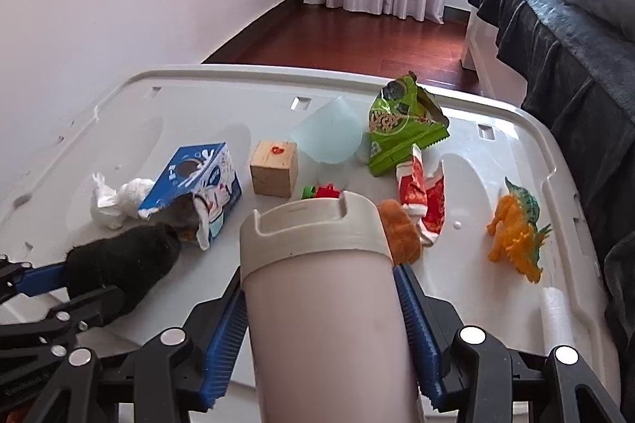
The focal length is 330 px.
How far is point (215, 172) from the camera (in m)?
0.248
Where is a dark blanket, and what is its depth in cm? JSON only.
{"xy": [592, 56], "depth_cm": 28.8}
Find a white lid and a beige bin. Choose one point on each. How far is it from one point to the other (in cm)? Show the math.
White lid: pixel (295, 228), depth ≈ 8.7 cm
Beige bin: pixel (335, 372), depth ≈ 7.0 cm
Difference in the image plane ≈ 3.4 cm
Depth difference = 8.7 − 7.0 = 1.7 cm
Total distance = √(difference in the image plane² + depth difference²) = √(3.4² + 1.7²) = 3.8 cm
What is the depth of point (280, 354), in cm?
7.6
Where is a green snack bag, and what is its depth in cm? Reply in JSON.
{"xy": [406, 116], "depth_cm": 30.3}
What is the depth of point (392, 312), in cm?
8.3
